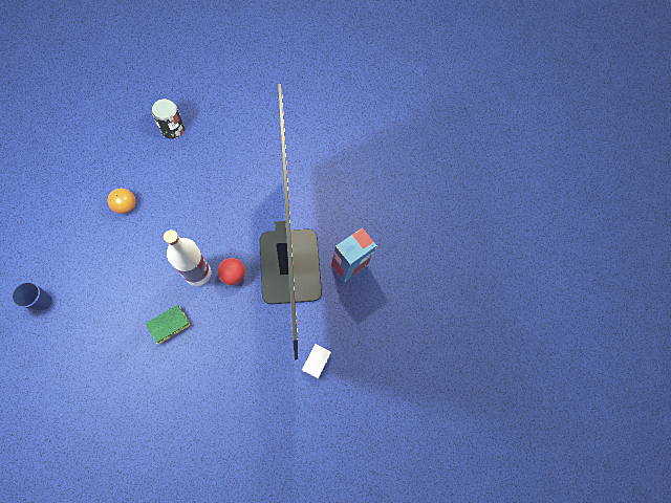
Tell me the distance between the can near (168,118) and the spot at (296,281).
[a] 0.61 meters
[b] 0.19 meters
[c] 0.34 meters
Answer:
[a]
Tell me the distance between the sponge near (168,324) and the box near (352,255).
[a] 0.30 meters
[b] 0.53 meters
[c] 0.92 meters
[d] 1.61 meters
Answer:
[b]
Tell me the distance between the spot at (149,218) and the spot at (610,2).
[a] 7.50 meters
[b] 1.87 meters
[c] 3.74 meters
[d] 0.93 meters
Answer:
[b]
Tell me the distance between the spot at (33,279) and the spot at (241,279).
[a] 1.19 meters
[b] 0.58 meters
[c] 5.09 meters
[d] 2.47 meters
Answer:
[b]
